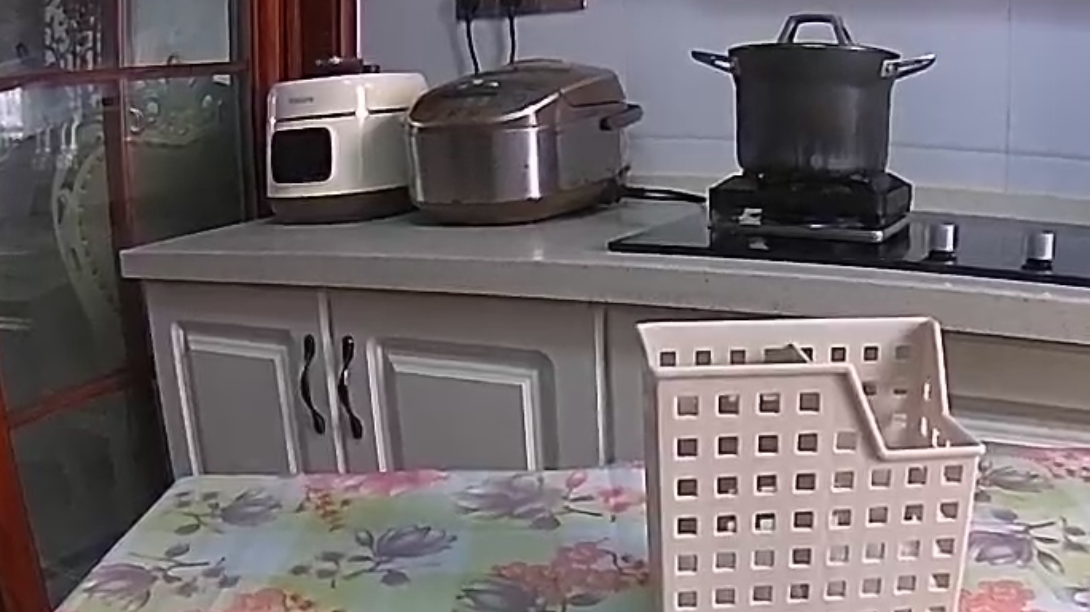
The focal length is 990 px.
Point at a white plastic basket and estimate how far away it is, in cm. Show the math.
Location: (808, 482)
Opposite edges: (650, 497), (976, 482)
Size in the image = sqrt((976 - 650)**2 + (497 - 482)**2) = 326 px
Real size ~ 14.6 cm
Distance from the camera = focal length * real size / size in the image = 990 * 14.6 / 326 = 44.3 cm
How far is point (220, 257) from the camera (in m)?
1.173
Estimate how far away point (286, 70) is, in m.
1.636
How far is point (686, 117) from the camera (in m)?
1.502
